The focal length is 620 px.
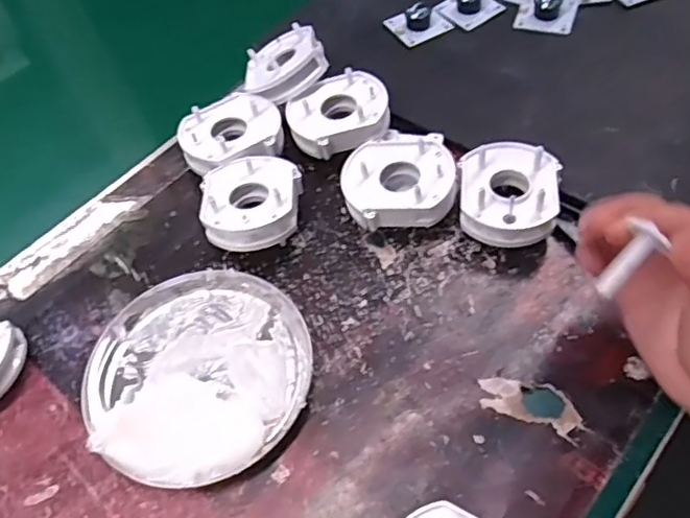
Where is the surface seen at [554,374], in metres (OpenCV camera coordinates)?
(0.115, 0.063, 0.339)

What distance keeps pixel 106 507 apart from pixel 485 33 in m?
0.438

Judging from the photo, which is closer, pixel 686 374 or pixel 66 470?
pixel 686 374

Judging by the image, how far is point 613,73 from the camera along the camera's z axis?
46.1cm

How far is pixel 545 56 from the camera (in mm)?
479

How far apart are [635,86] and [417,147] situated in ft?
0.598

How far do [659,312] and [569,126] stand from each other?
179 mm

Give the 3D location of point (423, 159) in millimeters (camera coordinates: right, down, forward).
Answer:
(50, -64, 398)

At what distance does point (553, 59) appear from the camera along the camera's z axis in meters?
0.475

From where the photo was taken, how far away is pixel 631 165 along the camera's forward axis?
40.3 centimetres

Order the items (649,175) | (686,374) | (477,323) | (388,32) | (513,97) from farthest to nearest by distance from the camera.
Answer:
(388,32), (513,97), (649,175), (477,323), (686,374)

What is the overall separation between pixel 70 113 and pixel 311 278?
2.599 ft

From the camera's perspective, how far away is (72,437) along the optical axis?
0.350 m

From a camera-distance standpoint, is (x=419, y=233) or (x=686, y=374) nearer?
(x=686, y=374)

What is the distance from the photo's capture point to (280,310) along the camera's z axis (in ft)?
1.245

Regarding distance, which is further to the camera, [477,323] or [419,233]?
[419,233]

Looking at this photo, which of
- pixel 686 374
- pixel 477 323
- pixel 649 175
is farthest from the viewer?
pixel 649 175

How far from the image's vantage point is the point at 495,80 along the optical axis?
0.473 m

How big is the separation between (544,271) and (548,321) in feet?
0.118

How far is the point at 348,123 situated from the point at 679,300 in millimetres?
235

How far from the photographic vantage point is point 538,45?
49.1 centimetres

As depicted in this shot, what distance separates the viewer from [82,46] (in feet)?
2.976

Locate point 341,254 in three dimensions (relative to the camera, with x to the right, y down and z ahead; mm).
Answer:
(-2, -3, 402)
